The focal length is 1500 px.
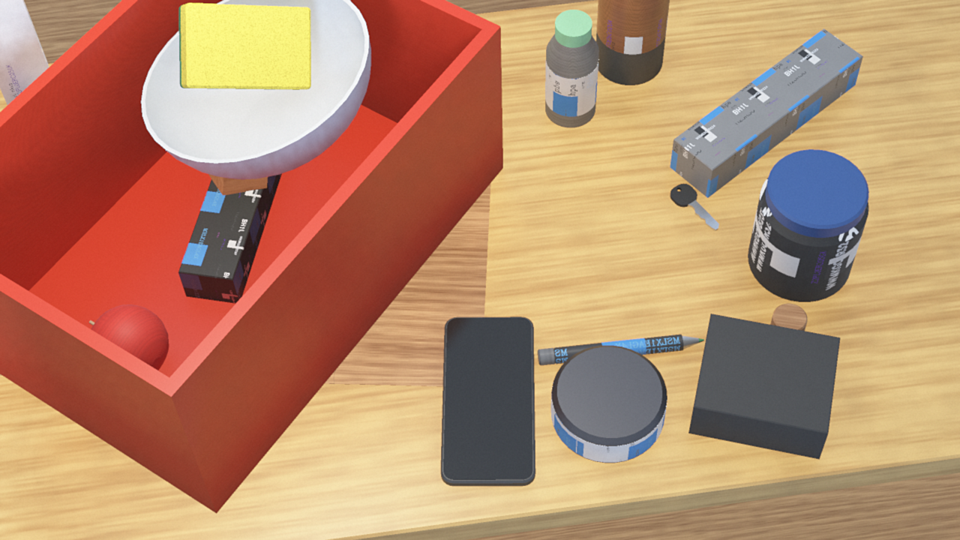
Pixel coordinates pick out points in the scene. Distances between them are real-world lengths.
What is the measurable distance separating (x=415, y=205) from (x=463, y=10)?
0.15m

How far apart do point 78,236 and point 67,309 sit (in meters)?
0.07

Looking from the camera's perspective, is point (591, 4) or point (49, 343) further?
point (591, 4)

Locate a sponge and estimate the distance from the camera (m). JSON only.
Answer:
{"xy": [244, 46], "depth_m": 1.139}

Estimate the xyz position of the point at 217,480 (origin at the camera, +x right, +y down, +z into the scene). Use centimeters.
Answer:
(-18.6, 14.9, 106.5)

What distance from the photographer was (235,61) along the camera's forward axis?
113.7 centimetres

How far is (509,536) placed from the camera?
81.39 inches

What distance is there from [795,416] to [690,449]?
83 millimetres

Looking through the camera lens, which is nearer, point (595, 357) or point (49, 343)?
point (49, 343)

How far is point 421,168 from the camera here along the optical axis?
112.0 centimetres

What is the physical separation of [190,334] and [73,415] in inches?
4.34

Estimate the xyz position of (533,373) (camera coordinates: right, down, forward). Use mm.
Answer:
(41, 79, 1142)

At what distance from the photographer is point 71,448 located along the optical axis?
1.12 m

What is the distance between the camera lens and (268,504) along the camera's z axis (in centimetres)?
109.3

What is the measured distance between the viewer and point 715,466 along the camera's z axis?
1.10 meters

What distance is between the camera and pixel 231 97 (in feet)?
3.92

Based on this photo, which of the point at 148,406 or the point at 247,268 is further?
the point at 247,268

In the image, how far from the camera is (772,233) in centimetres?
112.8

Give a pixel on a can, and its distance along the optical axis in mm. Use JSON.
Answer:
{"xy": [608, 403], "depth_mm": 1094}
